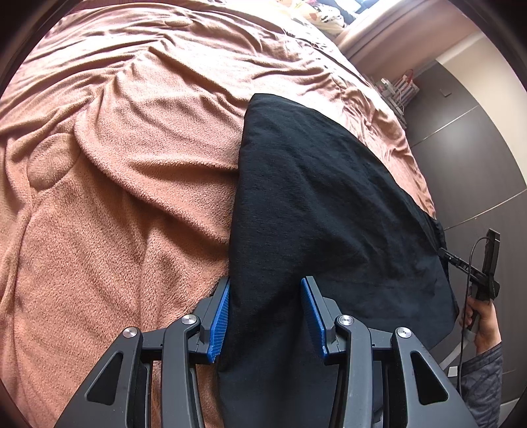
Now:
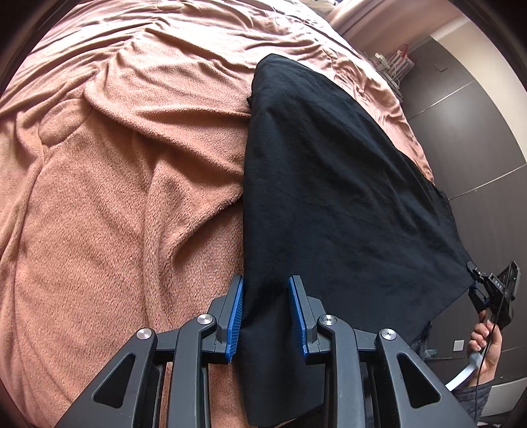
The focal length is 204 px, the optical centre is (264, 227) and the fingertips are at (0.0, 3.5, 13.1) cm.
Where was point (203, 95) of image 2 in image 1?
[203, 141]
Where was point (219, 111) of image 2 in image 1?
[218, 166]
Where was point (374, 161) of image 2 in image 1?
[369, 209]
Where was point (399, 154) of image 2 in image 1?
[399, 193]
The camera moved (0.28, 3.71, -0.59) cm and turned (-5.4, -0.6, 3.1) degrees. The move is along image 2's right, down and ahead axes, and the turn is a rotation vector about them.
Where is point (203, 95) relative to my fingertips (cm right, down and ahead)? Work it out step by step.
Same point in image 1: (203, 141)
Lens distortion: too large to triangulate
Depth by eye ≈ 14.8 cm
Right of the camera ≈ -5.5 cm
Down from the camera ≈ -11.8 cm
Offset = (right, down, depth) - fingertips = (-5.5, -11.8, 14.8) - (0.0, 3.5, 13.1) = (-5.5, -15.3, 1.7) cm
If I closed now, would that point be between the fingertips? no
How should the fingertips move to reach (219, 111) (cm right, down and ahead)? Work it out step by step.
Same point in image 1: (218, 166)
Lens distortion: too large to triangulate
Depth by eye ≈ 14.0 cm
Right of the camera ≈ -3.6 cm
Down from the camera ≈ -9.2 cm
Offset = (right, down, depth) - fingertips = (-3.6, -9.2, 14.0) - (0.0, 3.5, 13.1) = (-3.6, -12.7, 0.9) cm
If I closed now, would that point be between the fingertips? no
